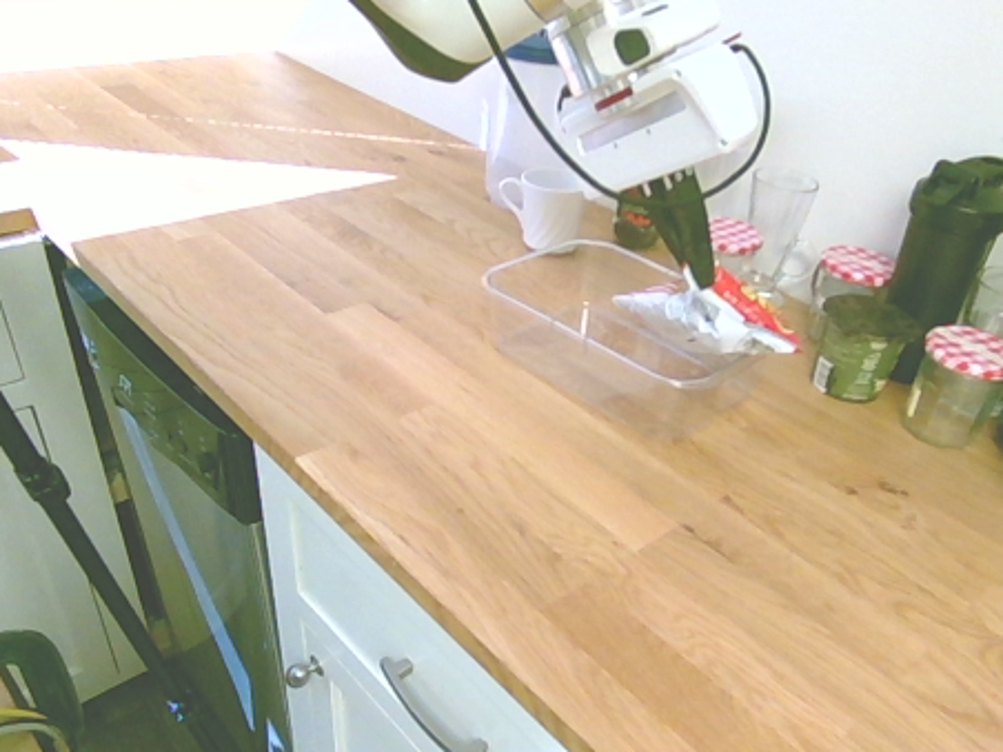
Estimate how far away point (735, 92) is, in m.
0.595
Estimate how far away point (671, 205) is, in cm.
68.8
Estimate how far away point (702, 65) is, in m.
0.585
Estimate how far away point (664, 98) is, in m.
0.626
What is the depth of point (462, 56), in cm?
59.0
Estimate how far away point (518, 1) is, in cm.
55.2
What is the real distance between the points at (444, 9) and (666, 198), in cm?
22.4
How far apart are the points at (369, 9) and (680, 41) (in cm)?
20.8
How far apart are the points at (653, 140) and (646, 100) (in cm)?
2.9
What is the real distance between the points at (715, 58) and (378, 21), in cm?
22.7
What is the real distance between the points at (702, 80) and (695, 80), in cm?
0.4
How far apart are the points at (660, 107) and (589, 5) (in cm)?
8.6
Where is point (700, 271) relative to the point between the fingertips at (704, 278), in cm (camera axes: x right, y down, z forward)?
-0.6, -0.2, -1.4
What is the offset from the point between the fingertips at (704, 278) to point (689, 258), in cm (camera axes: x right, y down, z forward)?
-1.5, -1.3, -1.4
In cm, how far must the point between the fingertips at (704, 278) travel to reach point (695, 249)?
3.1
